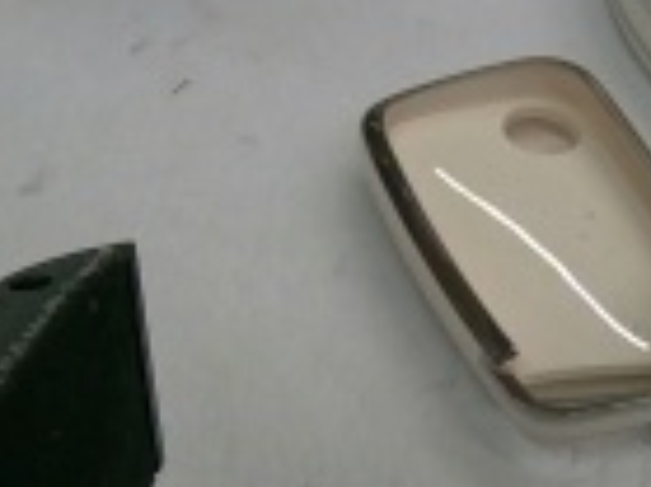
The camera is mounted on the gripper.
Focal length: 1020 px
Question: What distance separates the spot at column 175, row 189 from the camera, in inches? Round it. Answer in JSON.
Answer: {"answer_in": 7}

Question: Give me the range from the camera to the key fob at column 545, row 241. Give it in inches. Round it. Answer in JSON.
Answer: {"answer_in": 6}

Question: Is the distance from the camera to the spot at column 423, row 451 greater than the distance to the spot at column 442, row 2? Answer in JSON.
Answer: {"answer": false}

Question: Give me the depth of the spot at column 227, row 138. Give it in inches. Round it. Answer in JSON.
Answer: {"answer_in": 7}

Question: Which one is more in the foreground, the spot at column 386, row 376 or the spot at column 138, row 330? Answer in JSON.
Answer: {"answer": "spot at column 138, row 330"}

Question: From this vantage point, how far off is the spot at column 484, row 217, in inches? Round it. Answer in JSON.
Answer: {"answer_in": 6}

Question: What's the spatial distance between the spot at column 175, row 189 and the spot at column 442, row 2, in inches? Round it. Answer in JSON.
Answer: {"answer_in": 3}

